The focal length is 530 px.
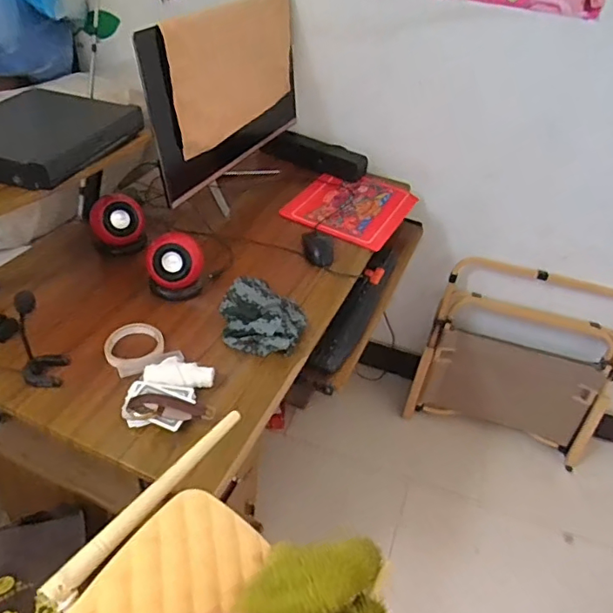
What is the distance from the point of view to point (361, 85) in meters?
1.38

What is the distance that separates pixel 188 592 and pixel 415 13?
1293 mm

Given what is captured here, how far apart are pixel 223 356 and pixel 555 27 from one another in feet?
3.44

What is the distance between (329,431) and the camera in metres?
1.67

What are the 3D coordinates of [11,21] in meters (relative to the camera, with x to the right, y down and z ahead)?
(-0.711, -0.688, 1.286)

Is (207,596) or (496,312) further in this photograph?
(496,312)

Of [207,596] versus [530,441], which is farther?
[530,441]

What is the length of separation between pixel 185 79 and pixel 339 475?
1203 millimetres

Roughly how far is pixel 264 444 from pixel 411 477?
1.542ft

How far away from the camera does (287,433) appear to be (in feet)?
5.58

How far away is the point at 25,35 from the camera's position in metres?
1.32

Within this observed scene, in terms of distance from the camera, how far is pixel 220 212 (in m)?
1.22

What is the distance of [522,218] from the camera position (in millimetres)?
1520

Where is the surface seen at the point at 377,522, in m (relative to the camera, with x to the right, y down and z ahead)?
(0.216, 0.660, 1.626)

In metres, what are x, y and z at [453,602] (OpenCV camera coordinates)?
(0.339, 0.682, 1.231)

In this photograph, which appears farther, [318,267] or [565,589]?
[565,589]

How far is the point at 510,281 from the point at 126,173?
1.06m

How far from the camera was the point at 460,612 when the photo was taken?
1221 millimetres

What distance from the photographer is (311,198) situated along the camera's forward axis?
1308 mm

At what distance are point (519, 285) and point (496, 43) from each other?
632mm

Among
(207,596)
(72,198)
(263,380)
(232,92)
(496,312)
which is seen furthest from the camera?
(496,312)

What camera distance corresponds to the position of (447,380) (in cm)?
163.3

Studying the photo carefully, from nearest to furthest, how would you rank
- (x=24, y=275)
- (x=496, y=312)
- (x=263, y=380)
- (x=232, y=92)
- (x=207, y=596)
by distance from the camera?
(x=207, y=596), (x=263, y=380), (x=24, y=275), (x=232, y=92), (x=496, y=312)
